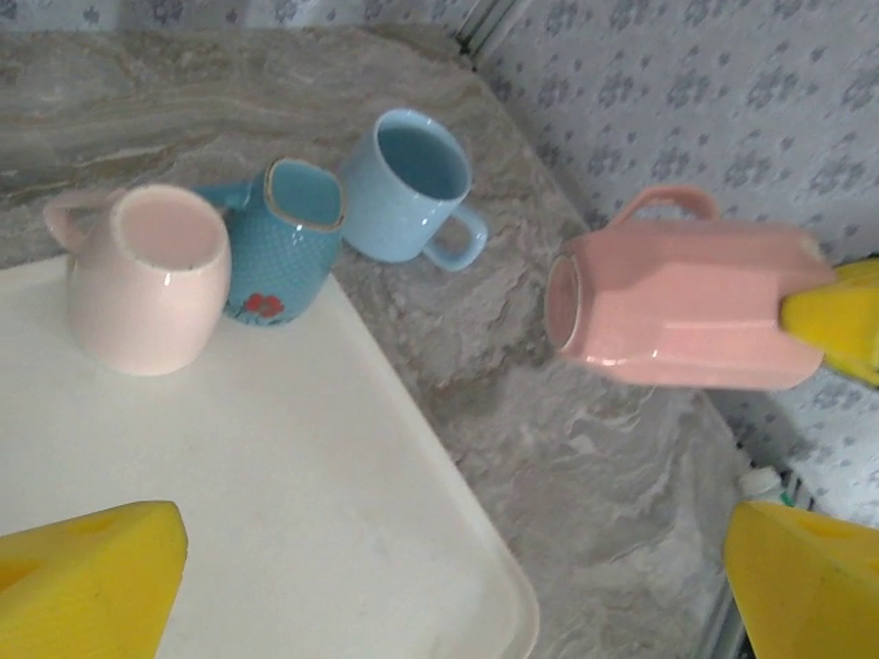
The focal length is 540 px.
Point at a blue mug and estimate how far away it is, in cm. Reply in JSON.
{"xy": [409, 151], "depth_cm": 46.2}
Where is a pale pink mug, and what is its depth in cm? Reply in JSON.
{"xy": [147, 284], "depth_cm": 25.6}
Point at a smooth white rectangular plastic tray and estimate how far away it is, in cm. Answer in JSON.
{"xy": [344, 541], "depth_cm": 35.1}
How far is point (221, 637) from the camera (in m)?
0.293
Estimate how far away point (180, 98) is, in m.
0.427
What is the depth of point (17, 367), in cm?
29.2
